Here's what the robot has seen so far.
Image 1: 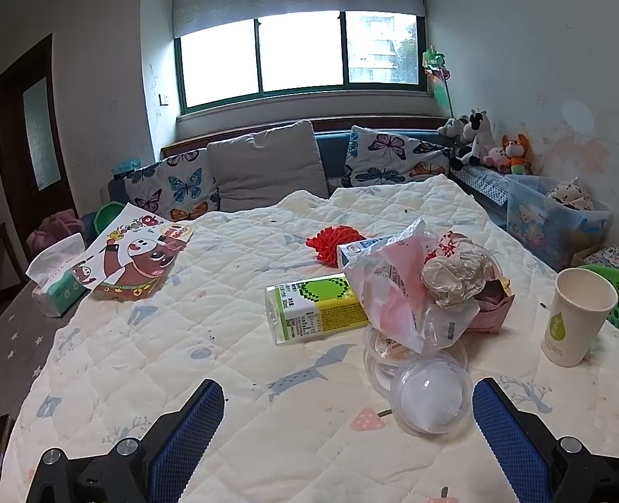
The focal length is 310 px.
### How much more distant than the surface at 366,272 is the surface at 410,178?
Around 132 cm.

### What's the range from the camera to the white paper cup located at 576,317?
Around 19 cm.

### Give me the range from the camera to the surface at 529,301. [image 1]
Around 31 cm.

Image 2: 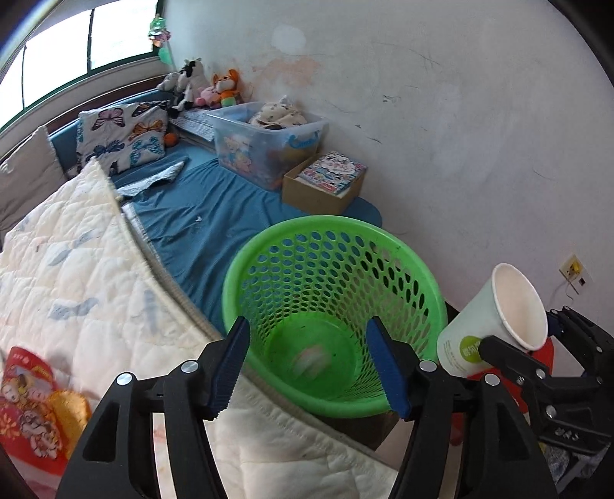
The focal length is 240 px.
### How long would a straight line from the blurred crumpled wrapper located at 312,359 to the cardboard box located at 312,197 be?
Around 49 cm.

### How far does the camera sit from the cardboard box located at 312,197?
Around 73 cm.

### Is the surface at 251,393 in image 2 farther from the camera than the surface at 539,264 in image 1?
No.

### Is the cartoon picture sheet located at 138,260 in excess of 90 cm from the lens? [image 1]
No.

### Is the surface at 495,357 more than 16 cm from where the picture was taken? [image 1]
Yes.

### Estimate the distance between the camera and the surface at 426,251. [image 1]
Around 25 cm.

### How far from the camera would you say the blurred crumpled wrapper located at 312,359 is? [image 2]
Around 43 cm.

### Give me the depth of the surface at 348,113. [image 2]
Around 74 cm.

